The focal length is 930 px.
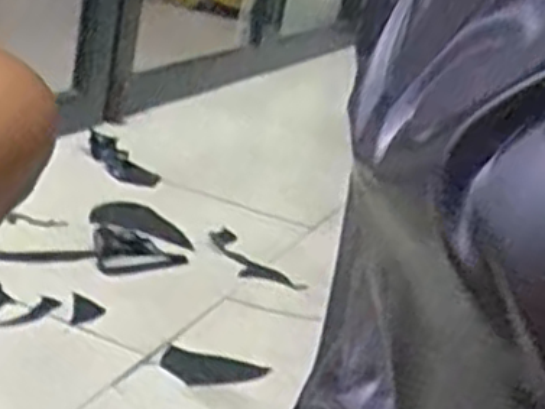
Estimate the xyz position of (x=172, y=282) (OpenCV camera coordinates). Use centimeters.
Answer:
(-15.0, 11.8, 140.0)

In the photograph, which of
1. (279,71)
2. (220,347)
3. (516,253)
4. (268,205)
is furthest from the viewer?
(279,71)

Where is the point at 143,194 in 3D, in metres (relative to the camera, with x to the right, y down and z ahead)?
(-0.244, -0.019, 1.757)

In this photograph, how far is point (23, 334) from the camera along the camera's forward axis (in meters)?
1.183

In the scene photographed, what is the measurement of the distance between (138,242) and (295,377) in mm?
437

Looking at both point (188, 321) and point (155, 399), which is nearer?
point (155, 399)

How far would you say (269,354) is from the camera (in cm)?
124.3

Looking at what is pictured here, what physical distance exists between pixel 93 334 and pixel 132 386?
127 mm

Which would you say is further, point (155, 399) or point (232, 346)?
point (232, 346)

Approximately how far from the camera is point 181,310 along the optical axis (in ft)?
4.411

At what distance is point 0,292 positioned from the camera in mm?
1260

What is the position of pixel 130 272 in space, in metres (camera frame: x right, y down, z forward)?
(-0.219, 0.105, 1.429)

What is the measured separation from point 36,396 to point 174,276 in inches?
14.91

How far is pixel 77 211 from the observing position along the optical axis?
1647 millimetres

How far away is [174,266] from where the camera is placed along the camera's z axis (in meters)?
1.457

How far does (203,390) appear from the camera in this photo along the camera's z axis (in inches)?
45.31

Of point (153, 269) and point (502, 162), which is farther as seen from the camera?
point (153, 269)

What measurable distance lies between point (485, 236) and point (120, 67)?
80.41 inches

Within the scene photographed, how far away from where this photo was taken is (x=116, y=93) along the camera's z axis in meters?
2.173

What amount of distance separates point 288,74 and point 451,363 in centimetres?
269.5

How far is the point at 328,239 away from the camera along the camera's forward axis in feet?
5.396

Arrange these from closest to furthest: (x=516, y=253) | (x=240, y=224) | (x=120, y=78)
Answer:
(x=516, y=253) < (x=240, y=224) < (x=120, y=78)

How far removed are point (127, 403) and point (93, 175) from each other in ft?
2.776
